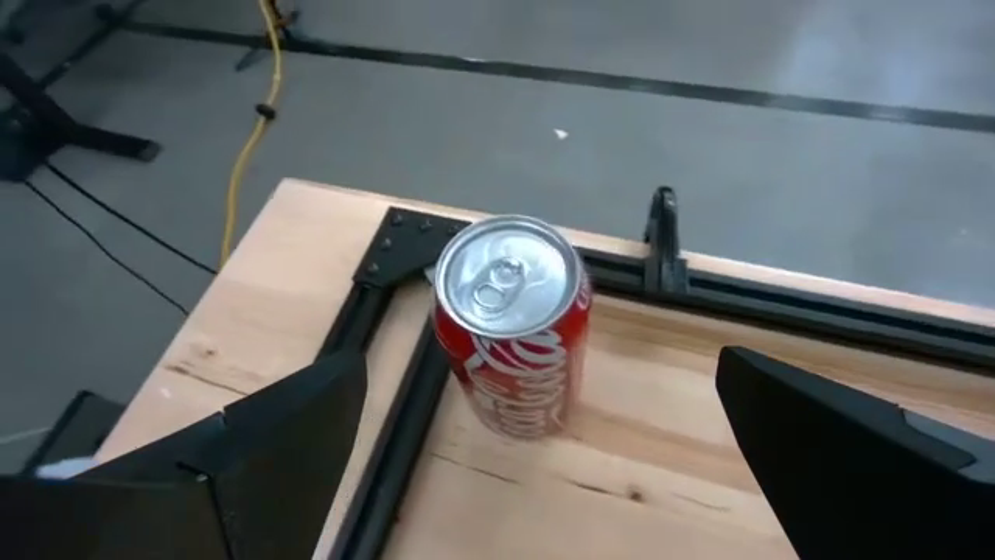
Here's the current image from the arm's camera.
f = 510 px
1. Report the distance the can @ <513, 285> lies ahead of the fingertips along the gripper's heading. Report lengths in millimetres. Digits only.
81
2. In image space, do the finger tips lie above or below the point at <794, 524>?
above
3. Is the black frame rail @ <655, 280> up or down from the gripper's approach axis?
down
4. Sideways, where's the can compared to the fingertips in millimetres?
left 6
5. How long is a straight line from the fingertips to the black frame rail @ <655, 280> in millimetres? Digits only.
209
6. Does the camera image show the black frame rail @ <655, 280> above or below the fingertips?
above
